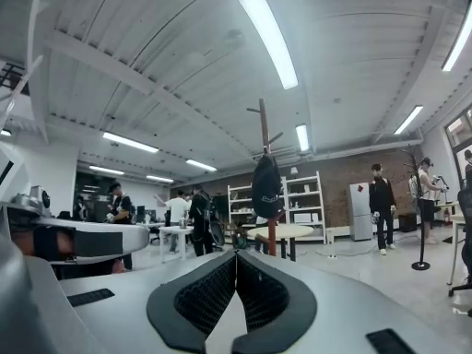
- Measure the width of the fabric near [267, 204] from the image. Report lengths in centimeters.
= 11.9
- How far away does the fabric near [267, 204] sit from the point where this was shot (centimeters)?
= 56.3
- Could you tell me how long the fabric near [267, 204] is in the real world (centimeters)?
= 27.2
